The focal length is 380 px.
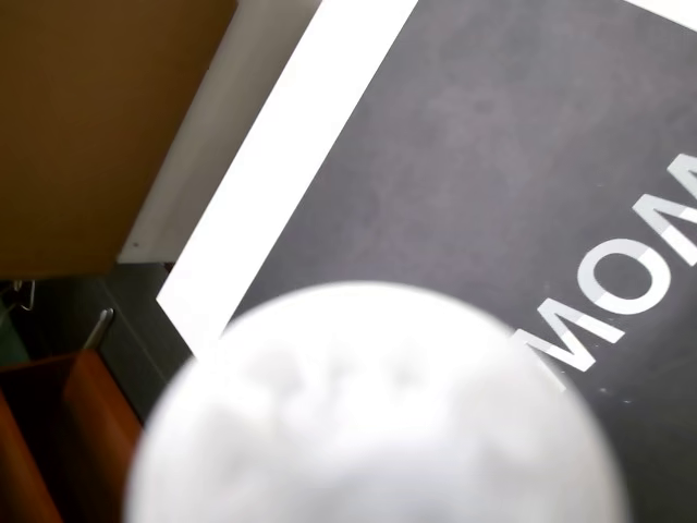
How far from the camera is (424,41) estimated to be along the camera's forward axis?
9.47 inches

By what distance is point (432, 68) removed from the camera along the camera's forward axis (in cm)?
23.9

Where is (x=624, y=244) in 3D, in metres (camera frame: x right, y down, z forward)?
(0.144, -0.011, 0.196)

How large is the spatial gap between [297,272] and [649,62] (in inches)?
9.63

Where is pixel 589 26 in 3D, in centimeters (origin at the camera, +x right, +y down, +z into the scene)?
(12.9, -12.7, 19.9)

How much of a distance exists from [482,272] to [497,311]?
0.02 metres

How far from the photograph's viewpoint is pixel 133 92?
0.32 meters

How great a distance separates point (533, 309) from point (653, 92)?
126 millimetres

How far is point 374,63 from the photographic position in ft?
0.84

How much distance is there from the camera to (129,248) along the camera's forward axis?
0.41 metres

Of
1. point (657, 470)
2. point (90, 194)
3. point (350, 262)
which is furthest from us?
point (90, 194)

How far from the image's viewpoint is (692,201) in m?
0.18

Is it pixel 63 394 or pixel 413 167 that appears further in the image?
pixel 63 394

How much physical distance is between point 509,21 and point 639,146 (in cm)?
10.1

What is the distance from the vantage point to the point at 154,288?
1.21m

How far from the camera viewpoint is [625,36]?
0.19m

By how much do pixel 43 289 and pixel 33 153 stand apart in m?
1.59

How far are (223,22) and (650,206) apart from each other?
355 mm

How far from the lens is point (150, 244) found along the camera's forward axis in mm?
417

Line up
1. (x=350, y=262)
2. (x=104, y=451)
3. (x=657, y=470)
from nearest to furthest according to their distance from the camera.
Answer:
(x=657, y=470) → (x=350, y=262) → (x=104, y=451)

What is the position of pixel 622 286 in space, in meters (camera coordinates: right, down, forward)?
(0.144, 0.010, 0.197)

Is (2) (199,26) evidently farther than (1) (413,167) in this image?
Yes

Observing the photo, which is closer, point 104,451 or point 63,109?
point 63,109
